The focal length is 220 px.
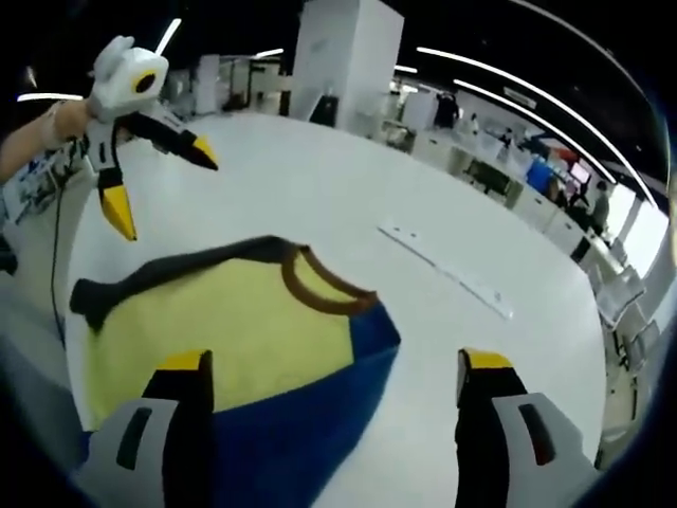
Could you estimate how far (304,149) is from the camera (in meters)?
0.725

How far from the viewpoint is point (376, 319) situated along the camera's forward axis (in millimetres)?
253

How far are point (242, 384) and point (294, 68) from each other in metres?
3.611

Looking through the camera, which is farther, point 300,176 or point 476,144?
point 476,144

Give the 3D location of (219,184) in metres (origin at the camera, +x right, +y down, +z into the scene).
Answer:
(-0.272, -0.168, 0.466)

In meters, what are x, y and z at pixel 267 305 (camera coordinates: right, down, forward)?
(-0.079, 0.058, 0.251)

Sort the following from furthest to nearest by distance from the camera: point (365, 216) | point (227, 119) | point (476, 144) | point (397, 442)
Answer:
1. point (476, 144)
2. point (227, 119)
3. point (365, 216)
4. point (397, 442)

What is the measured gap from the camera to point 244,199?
1.402 ft

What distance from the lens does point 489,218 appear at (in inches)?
21.96

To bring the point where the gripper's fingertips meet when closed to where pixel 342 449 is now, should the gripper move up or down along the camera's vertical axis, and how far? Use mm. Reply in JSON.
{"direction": "down", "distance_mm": 109}

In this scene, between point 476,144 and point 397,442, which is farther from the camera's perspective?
point 476,144

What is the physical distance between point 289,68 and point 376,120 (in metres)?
1.549

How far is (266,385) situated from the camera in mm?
180

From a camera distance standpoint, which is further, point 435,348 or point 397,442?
point 435,348

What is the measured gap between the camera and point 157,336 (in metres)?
0.186

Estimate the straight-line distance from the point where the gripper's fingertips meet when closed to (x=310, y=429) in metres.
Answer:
0.100

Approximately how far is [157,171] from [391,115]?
2.389 meters

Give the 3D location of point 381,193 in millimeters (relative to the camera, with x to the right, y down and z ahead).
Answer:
(115, -153, 529)

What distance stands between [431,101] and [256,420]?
252.1cm

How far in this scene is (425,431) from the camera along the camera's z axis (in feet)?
0.528

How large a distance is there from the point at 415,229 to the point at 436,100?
224.3 centimetres

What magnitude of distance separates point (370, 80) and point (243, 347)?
10.442 feet

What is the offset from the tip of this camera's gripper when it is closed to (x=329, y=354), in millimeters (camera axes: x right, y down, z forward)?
(-16, 46, 89)

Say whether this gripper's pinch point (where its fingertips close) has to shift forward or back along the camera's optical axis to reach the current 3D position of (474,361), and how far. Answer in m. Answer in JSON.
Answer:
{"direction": "back", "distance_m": 0.044}

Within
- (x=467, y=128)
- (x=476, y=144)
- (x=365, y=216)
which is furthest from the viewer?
(x=467, y=128)

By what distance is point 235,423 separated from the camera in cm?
13.8

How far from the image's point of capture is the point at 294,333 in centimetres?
22.9
